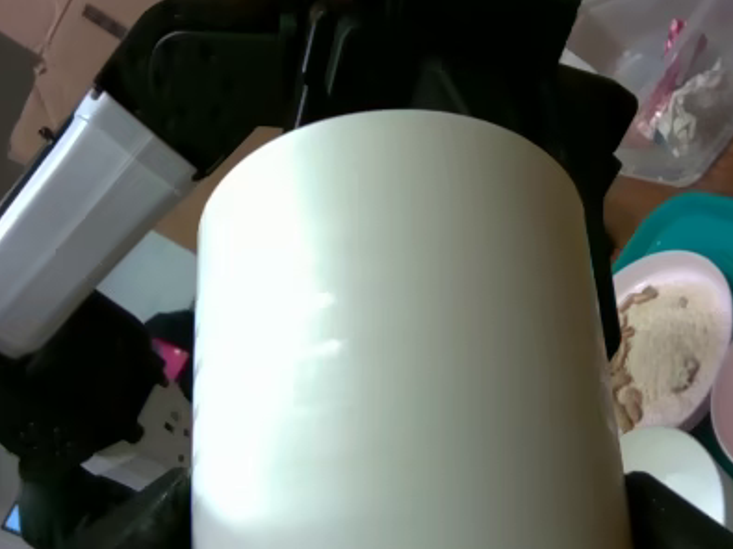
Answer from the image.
spatial distance the point at <698, 388> to the point at <644, 347> (cm): 6.5
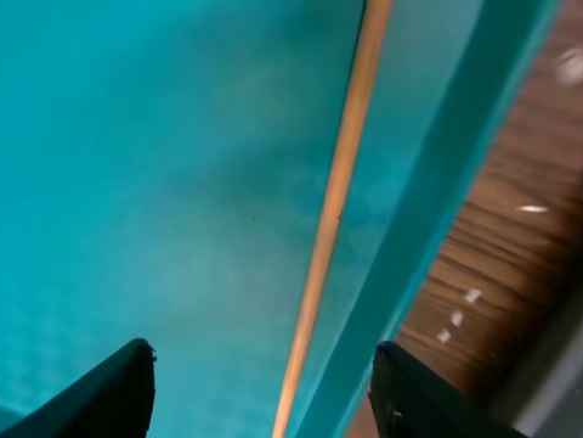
spatial distance the point at <227, 181> to the point at <107, 56> (cm): 6.1
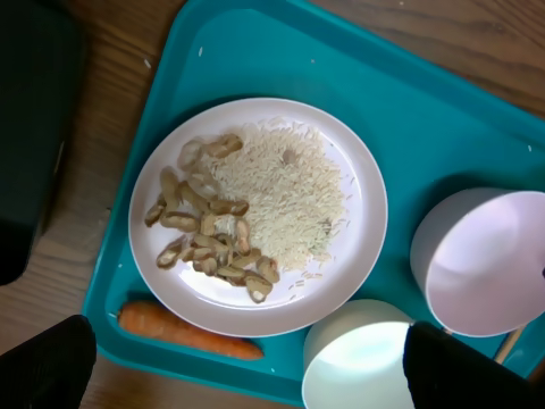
spatial distance the point at <225, 380> to the point at <261, 94> (cm): 24.3
